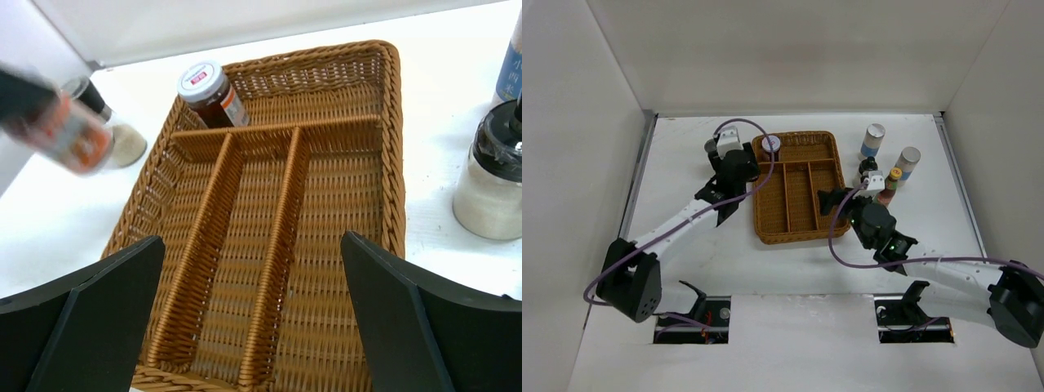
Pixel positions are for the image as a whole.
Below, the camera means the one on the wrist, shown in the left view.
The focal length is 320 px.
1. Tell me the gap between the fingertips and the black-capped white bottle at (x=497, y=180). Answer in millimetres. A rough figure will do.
Right now, the black-capped white bottle at (x=497, y=180) is 185 mm from the gripper tips.
